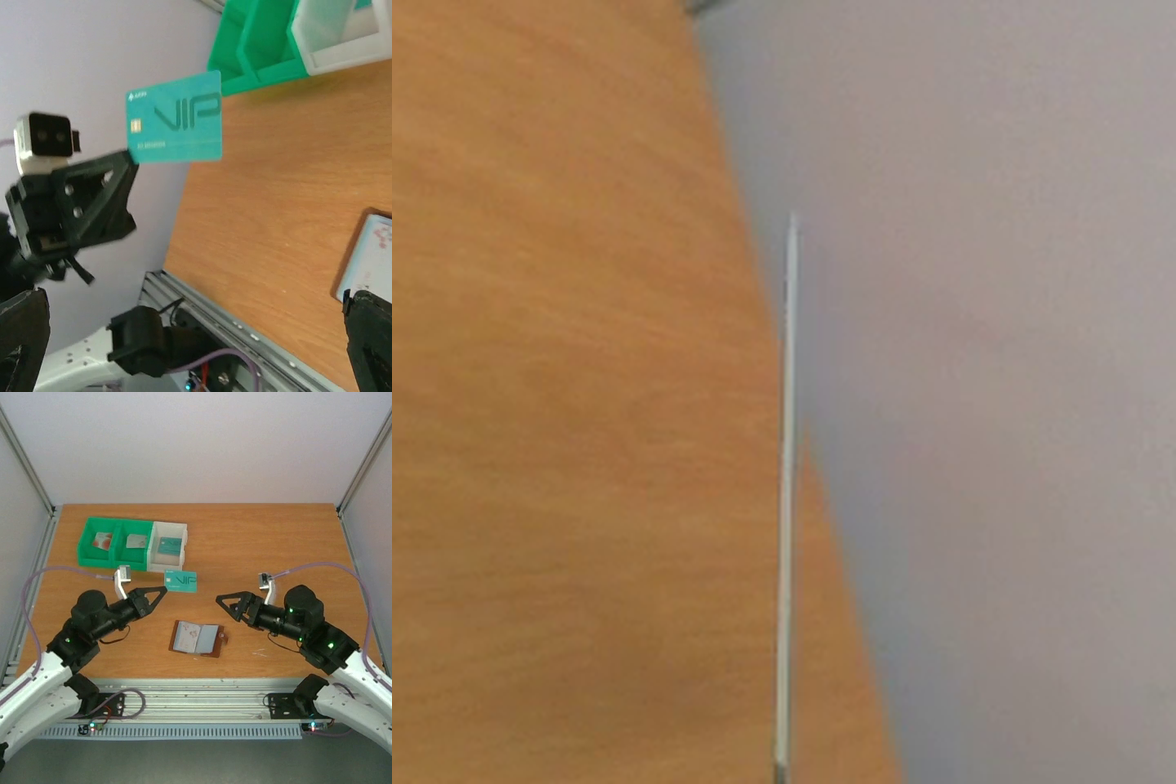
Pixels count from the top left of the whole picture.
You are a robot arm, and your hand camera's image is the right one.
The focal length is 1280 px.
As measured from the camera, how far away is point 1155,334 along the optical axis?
0.767 m

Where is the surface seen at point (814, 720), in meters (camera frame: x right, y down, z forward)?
(0.017, 0.177, 0.688)

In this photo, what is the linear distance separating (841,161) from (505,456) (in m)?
0.421

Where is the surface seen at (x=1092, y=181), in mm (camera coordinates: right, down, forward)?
(191, -130, 796)

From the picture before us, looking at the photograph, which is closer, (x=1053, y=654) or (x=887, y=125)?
(x=1053, y=654)

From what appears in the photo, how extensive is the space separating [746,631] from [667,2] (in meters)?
0.443

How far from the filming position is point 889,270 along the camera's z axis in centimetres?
84.3

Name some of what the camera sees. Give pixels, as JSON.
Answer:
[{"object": "card", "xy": [785, 520]}]

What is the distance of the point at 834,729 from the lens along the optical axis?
0.703 meters

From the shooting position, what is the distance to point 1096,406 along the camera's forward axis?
776mm

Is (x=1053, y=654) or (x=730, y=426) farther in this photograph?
(x=1053, y=654)

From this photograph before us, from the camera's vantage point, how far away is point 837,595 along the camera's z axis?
77.1cm

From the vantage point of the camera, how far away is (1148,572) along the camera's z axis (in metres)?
0.752

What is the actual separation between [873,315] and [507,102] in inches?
12.06

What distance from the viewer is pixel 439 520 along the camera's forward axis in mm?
471

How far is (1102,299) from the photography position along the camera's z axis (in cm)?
78.3

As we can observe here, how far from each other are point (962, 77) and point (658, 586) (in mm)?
425
